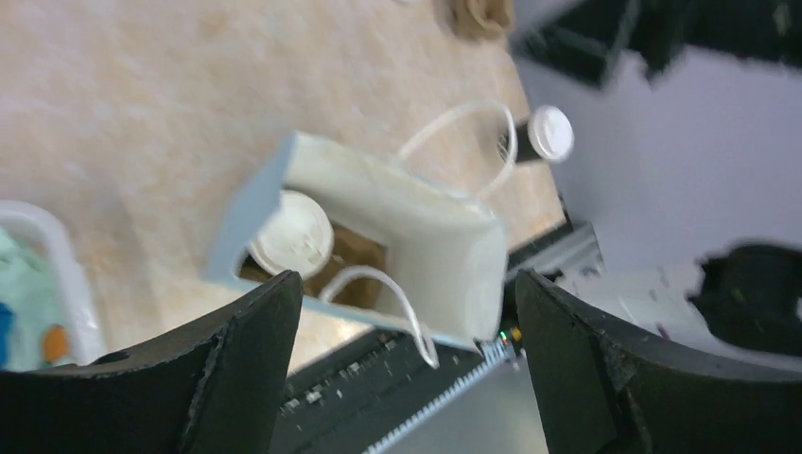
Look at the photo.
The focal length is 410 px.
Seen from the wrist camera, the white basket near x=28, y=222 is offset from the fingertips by 12.0 in to the left.
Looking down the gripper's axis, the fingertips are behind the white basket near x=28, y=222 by 5.1 in.
